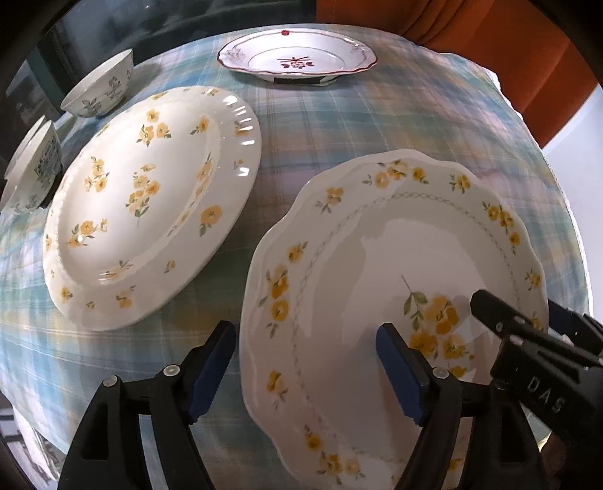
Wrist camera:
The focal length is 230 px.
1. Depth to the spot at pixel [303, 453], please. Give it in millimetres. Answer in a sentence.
From the lens, the spot at pixel [303, 453] is about 78mm away.
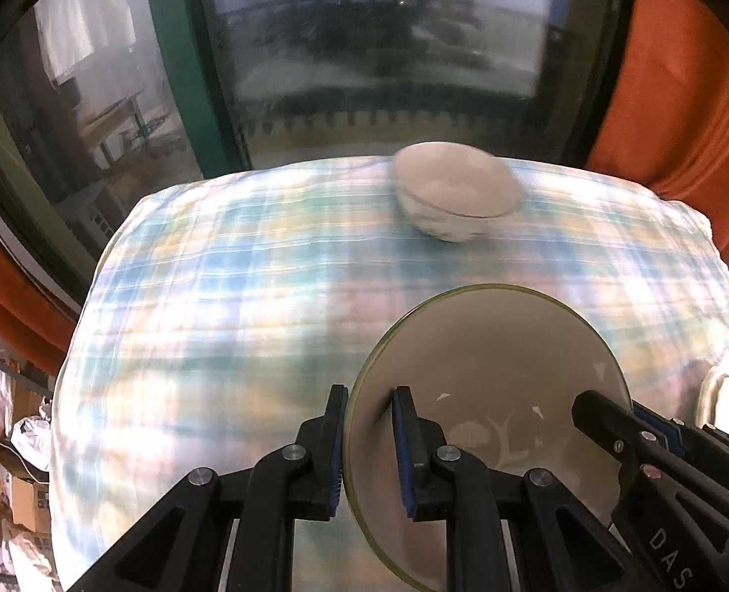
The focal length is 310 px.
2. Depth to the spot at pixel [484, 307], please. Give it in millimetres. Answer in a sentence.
From the lens, the spot at pixel [484, 307] is about 123mm away.
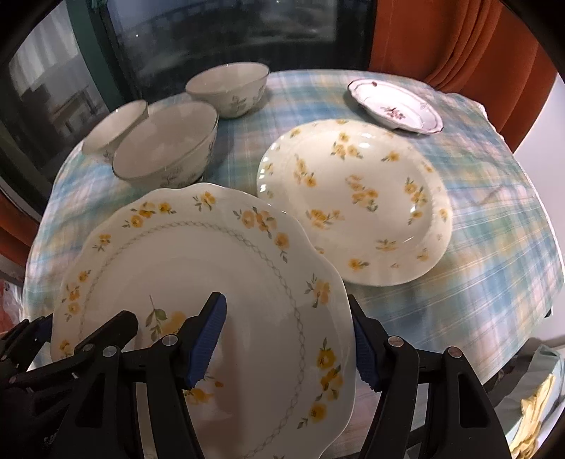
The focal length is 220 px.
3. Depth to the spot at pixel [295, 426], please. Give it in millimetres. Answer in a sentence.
From the lens, the spot at pixel [295, 426] is about 77mm away.
